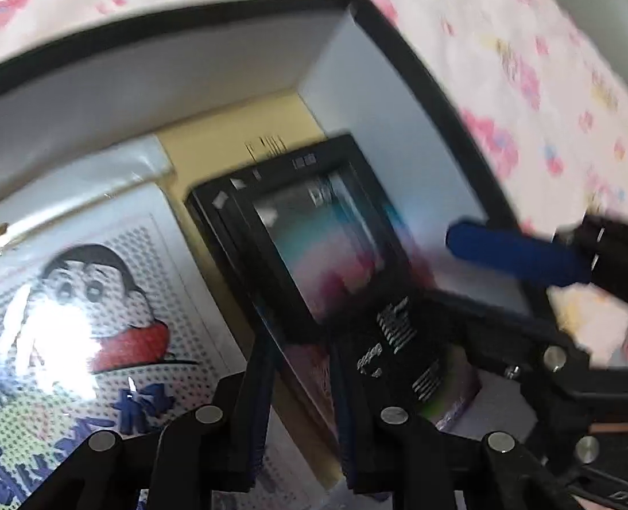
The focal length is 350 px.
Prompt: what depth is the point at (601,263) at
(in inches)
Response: 4.3 inches

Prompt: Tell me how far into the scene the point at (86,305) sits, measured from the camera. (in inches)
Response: 4.7 inches

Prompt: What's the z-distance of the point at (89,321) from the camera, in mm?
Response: 118 millimetres

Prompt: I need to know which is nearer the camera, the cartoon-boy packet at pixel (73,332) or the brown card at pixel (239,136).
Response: the cartoon-boy packet

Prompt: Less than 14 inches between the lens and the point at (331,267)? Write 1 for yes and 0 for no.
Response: 1

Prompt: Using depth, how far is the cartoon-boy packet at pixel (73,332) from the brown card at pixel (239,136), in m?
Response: 0.132 metres

